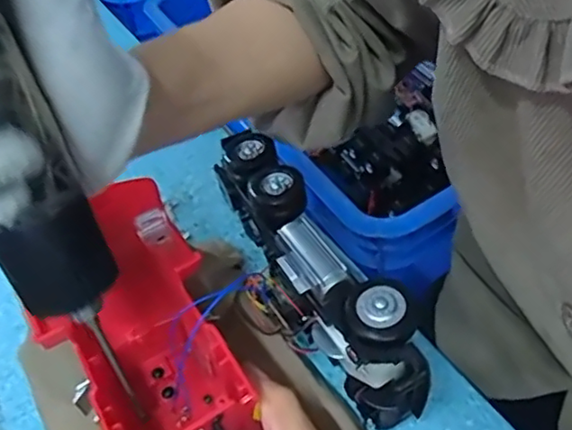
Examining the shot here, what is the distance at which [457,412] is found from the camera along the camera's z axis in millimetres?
319

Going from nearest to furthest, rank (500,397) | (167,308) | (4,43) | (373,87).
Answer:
(4,43)
(167,308)
(373,87)
(500,397)

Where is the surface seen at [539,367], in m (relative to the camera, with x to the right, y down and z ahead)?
(0.152, 0.091, 0.352)

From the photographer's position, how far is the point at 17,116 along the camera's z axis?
0.185 meters

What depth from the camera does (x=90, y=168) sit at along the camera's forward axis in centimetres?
22.4

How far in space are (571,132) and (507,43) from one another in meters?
0.044

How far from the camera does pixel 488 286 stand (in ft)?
1.315

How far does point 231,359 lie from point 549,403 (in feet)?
0.677

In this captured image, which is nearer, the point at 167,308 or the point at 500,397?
the point at 167,308

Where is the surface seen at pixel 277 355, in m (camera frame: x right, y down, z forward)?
(-0.004, 0.074, 0.323)

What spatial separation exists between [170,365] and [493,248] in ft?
0.563

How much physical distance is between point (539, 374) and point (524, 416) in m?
0.033

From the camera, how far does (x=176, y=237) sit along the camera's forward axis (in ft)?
0.995

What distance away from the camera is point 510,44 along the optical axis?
0.745 feet

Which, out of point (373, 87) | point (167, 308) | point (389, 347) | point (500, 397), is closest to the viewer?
point (389, 347)

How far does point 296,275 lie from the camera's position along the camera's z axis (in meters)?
0.316

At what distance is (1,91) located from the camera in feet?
0.589

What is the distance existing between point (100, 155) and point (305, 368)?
6.32 inches

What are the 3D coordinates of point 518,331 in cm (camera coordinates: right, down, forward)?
(14.6, 7.3, 36.9)

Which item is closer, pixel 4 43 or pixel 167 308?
pixel 4 43

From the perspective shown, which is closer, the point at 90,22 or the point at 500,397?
the point at 90,22

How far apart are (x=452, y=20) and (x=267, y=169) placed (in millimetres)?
155

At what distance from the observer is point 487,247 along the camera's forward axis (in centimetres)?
29.8
